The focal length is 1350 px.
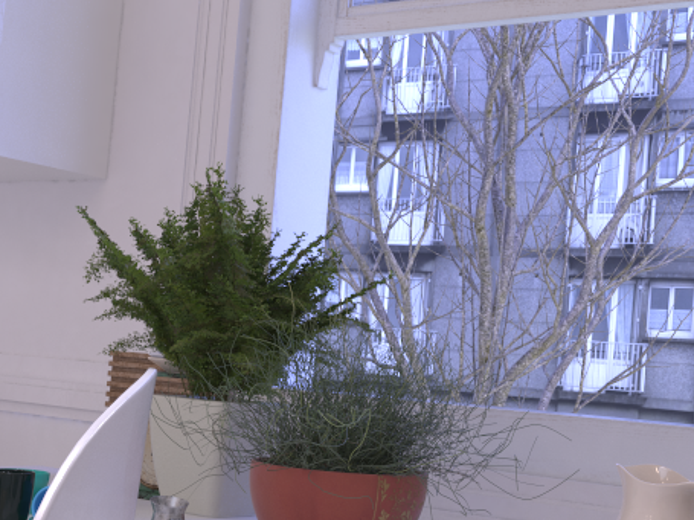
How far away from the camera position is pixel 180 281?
2026mm

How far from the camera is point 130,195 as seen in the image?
9.83ft

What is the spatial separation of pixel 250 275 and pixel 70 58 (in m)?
1.09

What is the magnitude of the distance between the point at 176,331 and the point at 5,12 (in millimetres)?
1069

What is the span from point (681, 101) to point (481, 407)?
3723 millimetres

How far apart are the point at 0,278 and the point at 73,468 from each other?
2.37m

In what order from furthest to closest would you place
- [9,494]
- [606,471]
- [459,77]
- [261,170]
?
1. [459,77]
2. [261,170]
3. [606,471]
4. [9,494]

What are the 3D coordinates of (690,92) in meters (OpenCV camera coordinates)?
(1.48, -0.72, 5.81)

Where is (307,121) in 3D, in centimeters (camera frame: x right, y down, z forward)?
(-8, -29, 288)

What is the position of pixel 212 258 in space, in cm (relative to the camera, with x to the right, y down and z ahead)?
(-20, 0, 202)

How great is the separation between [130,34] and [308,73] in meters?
0.45

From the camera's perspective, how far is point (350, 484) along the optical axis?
1.68m

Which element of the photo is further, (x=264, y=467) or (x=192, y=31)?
(x=192, y=31)

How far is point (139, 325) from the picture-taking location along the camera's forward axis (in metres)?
2.93

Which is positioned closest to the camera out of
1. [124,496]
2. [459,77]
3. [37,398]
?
[124,496]

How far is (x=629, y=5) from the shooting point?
97.1 inches

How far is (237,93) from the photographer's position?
9.39ft

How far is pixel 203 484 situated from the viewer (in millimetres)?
2005

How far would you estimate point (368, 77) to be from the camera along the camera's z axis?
6871 millimetres

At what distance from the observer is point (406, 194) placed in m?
6.65

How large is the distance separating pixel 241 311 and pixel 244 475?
0.25 meters

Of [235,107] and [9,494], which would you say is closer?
[9,494]

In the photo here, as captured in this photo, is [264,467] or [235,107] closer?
[264,467]
